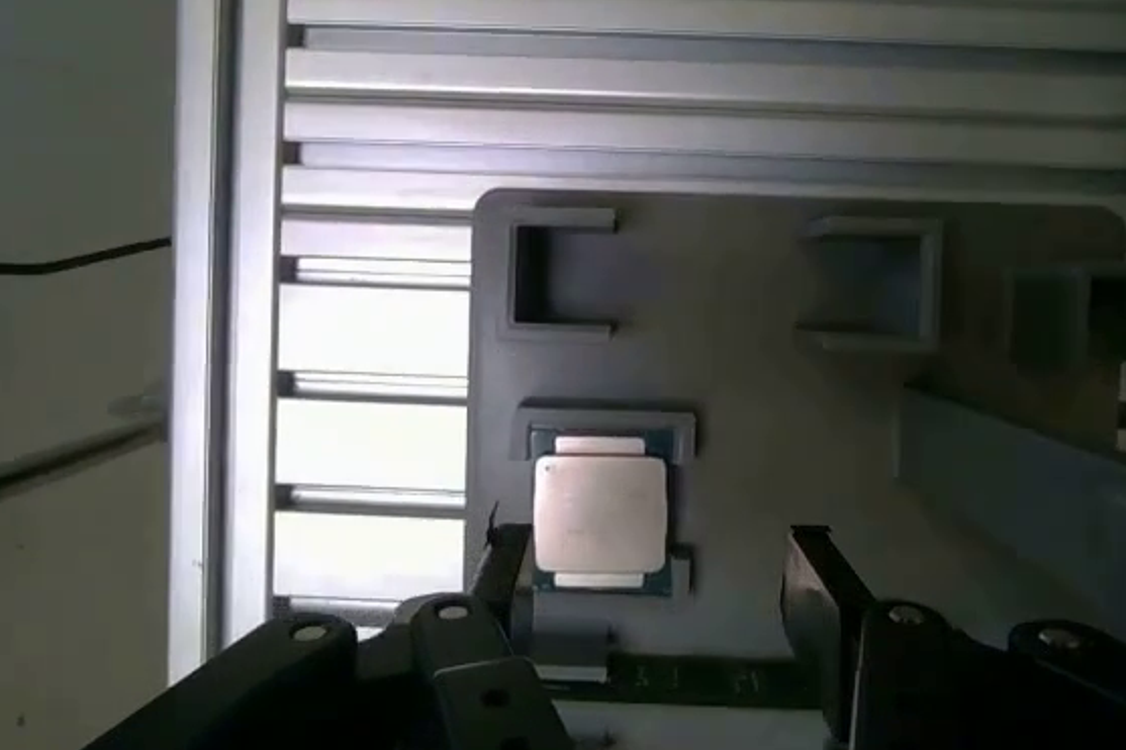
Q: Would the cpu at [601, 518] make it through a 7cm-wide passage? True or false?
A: True
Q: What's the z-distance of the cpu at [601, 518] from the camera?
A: The depth is 25cm.
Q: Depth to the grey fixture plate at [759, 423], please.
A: Depth: 27cm.
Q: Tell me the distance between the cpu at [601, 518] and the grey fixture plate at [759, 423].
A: About 6cm.
